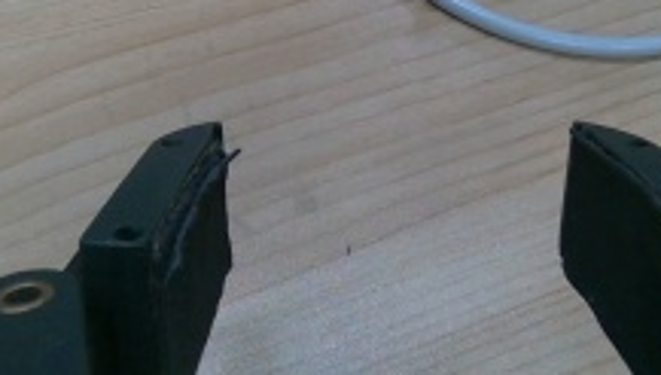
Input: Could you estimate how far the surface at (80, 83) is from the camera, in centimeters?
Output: The camera is 17.2cm from the surface at (80, 83).
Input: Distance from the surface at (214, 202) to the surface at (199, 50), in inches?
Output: Roughly 3.8in.
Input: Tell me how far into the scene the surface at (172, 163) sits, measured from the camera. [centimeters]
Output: It's roughly 8.6cm from the lens.
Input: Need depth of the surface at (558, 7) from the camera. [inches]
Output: It's roughly 7.5in from the lens.
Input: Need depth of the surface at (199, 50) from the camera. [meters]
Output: Maybe 0.178m.
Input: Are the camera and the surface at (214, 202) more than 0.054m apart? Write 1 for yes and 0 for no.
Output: 1
